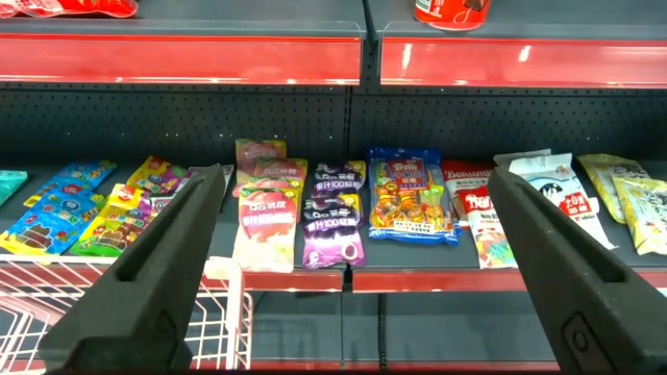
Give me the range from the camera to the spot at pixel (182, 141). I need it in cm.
73.0 cm
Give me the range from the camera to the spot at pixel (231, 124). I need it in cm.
70.5 cm
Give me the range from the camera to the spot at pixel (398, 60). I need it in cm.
29.5 cm
